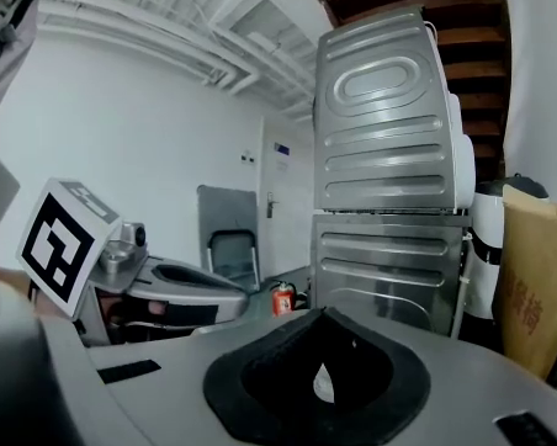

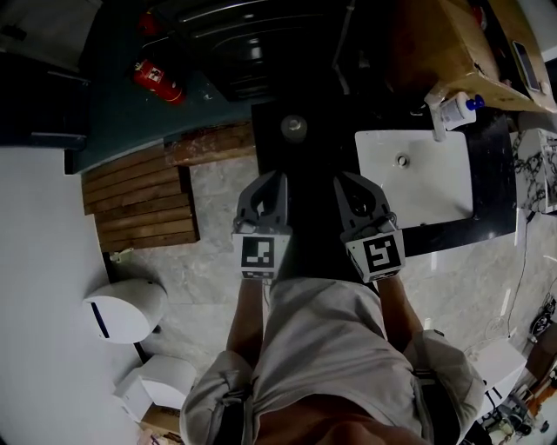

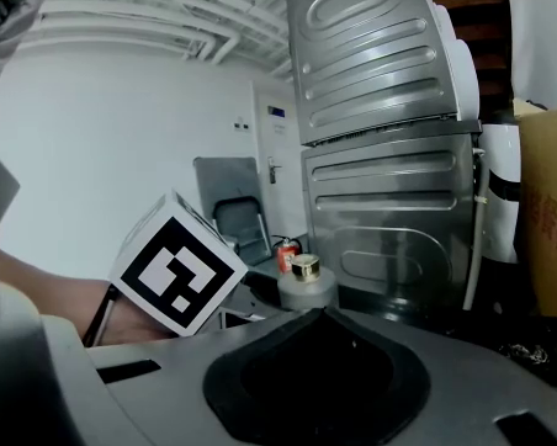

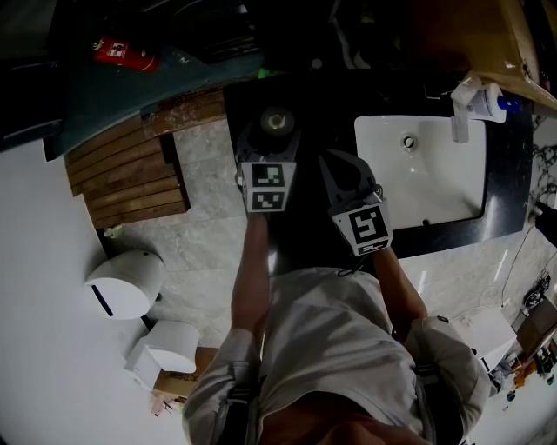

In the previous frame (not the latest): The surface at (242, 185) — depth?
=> Close to 1.81 m.
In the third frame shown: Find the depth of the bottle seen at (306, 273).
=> Looks like 0.19 m.
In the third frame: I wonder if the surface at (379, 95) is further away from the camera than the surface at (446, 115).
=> yes
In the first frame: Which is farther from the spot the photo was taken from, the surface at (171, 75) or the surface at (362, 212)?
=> It would be the surface at (171, 75).
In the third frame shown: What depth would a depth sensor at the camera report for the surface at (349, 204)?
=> The depth is 0.51 m.
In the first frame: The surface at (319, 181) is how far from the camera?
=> Somewhere near 0.64 m.
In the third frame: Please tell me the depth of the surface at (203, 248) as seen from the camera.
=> Approximately 0.11 m.
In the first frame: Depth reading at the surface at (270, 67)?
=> 1.64 m from the camera.
